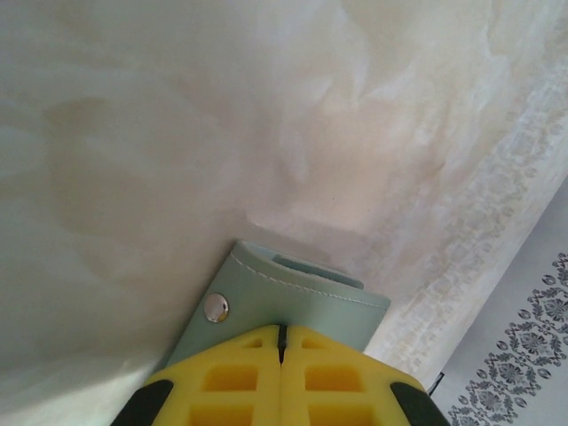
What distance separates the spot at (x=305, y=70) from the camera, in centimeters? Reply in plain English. The spot at (x=305, y=70) appears at a camera distance of 7.4 centimeters.
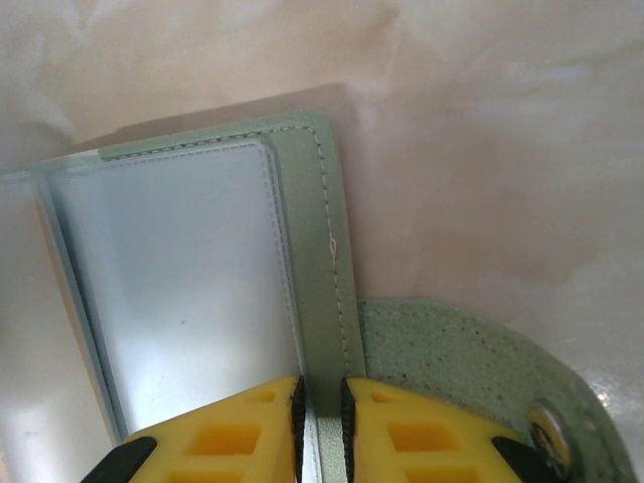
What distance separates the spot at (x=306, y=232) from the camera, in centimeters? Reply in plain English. The spot at (x=306, y=232) appears at a camera distance of 8.5 centimeters.
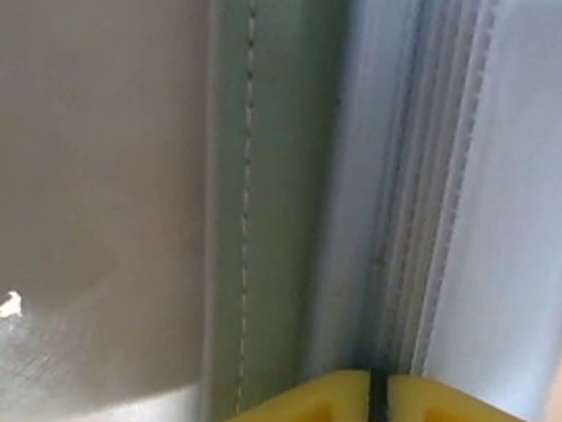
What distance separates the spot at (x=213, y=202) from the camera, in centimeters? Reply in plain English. The spot at (x=213, y=202) appears at a camera distance of 9.0 centimeters.
